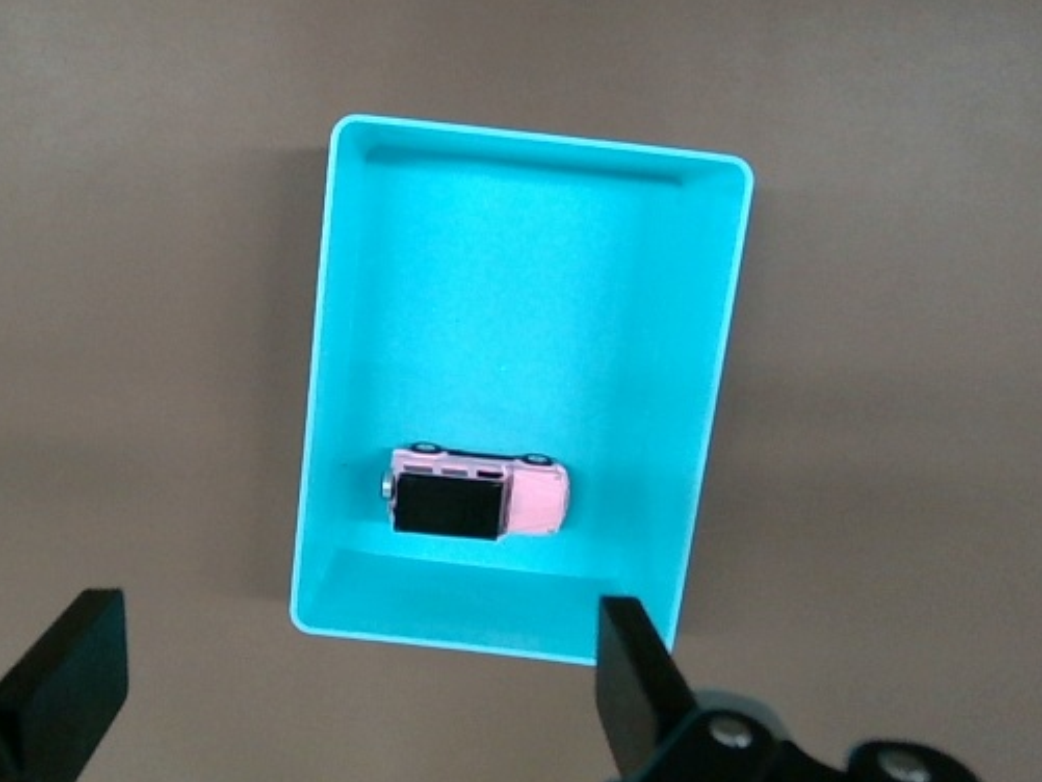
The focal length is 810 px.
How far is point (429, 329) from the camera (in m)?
0.578
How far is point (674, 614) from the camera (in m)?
0.482
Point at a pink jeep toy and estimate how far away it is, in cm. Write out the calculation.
Location: (460, 493)
Edge pixels: (383, 483), (567, 501)
Span in pixels = √((567 − 383)² + (501 − 483)²) = 185 px
Actual span ≈ 12.8 cm
Depth = focal length × actual span / span in pixels = 810 × 12.8 / 185 = 56.0 cm
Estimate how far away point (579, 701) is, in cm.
61.8
